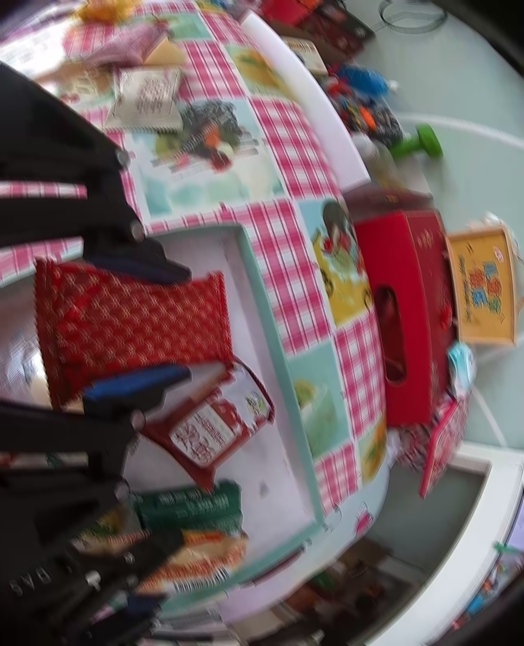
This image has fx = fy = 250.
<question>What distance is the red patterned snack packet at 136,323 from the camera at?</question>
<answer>It's roughly 11.2 cm from the lens.</answer>
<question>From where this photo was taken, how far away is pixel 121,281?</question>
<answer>Close to 10.7 cm.</answer>
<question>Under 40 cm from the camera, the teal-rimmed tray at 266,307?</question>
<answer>Yep.</answer>
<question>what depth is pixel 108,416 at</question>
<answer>About 6.8 cm.</answer>
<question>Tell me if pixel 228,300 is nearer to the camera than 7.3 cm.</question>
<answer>Nope.</answer>
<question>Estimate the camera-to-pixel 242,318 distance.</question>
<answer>It's 17.6 cm away.</answer>
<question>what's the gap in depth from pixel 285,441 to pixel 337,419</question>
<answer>by 3.2 cm</answer>
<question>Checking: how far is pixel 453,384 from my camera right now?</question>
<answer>Approximately 31.8 cm.</answer>
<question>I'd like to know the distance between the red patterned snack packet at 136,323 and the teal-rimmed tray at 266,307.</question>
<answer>About 8.1 cm apart.</answer>
